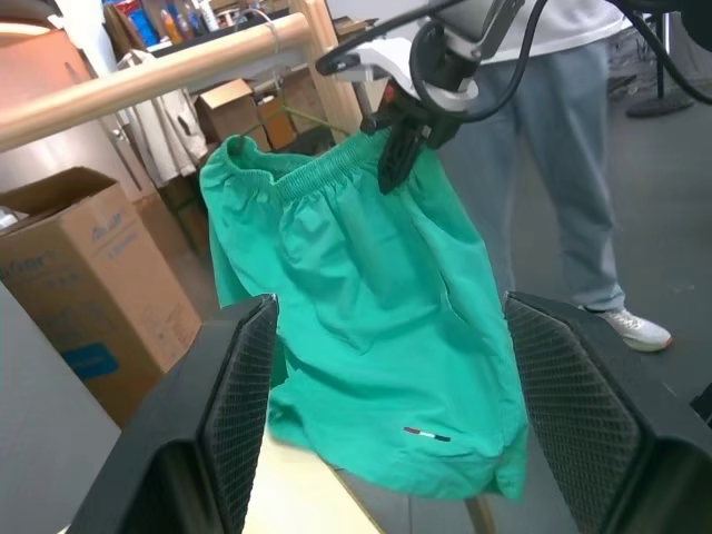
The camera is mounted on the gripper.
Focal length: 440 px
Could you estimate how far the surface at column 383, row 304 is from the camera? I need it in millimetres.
440 millimetres
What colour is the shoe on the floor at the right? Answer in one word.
White
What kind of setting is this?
It is an indoor workspace with a grey floor, cardboard boxes and robot equipment.
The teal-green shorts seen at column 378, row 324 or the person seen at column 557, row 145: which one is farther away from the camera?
the person
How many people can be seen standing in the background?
One person can be seen standing in the background.
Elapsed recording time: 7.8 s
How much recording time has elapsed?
The elapsed recording time is 7.8 s.
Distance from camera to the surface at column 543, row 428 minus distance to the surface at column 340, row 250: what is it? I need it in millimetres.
-352 millimetres
